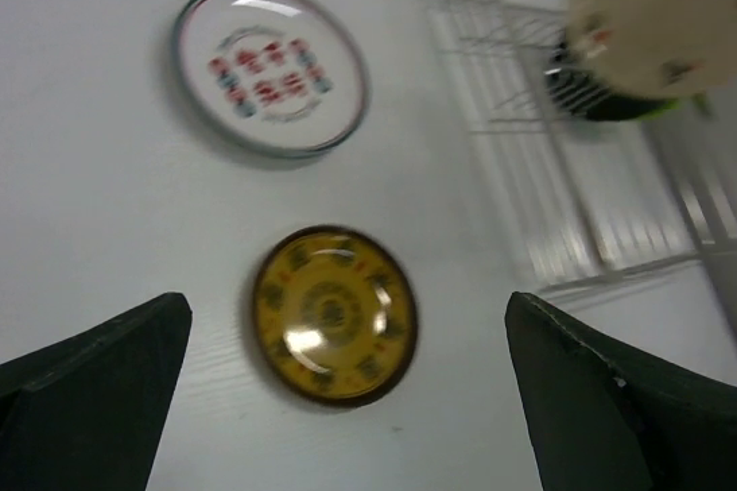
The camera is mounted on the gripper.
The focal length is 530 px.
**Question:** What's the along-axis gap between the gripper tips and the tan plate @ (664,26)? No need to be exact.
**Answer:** 0.28 metres.

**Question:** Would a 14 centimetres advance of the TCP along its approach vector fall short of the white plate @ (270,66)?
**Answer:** Yes.

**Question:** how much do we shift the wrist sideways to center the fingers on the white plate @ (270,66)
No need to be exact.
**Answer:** 0.08 metres left.

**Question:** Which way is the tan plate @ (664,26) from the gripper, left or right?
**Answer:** Right.

